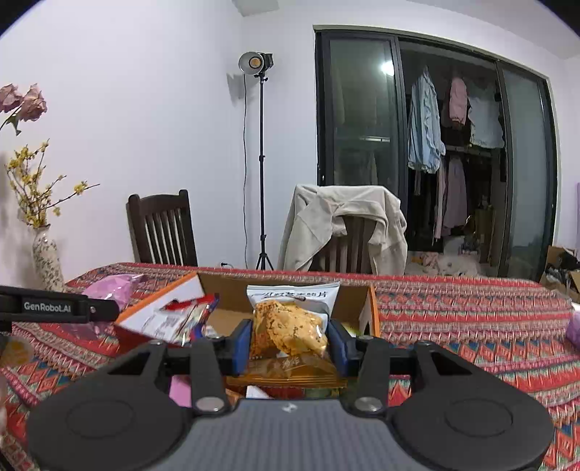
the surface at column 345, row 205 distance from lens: 46.1 inches
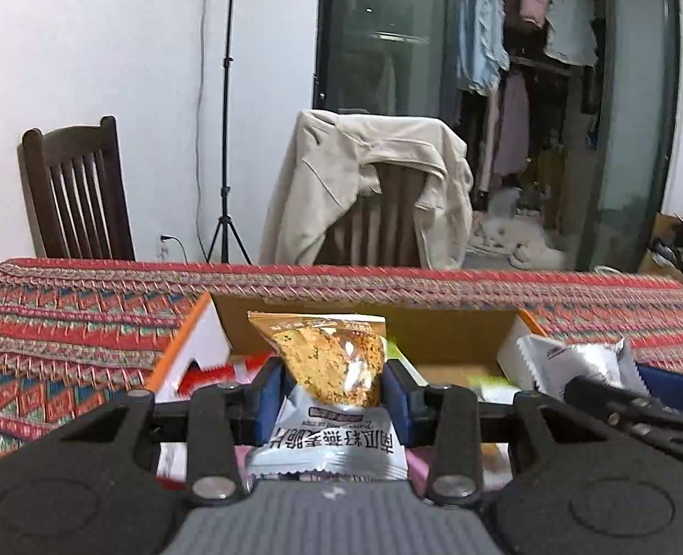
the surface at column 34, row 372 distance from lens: 13.4 inches
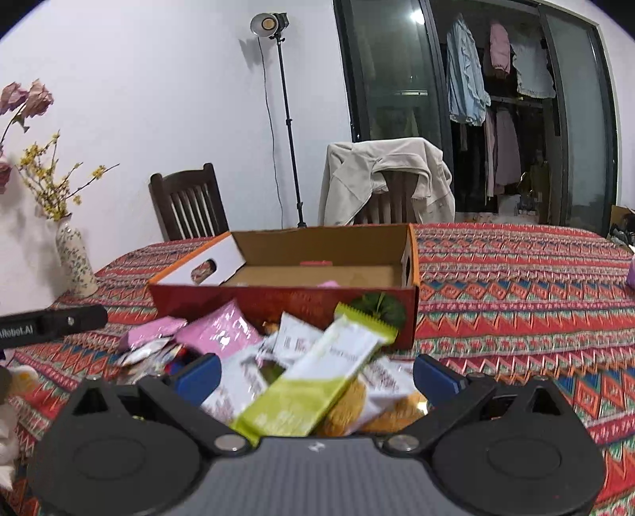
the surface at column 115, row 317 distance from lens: 16.4 inches
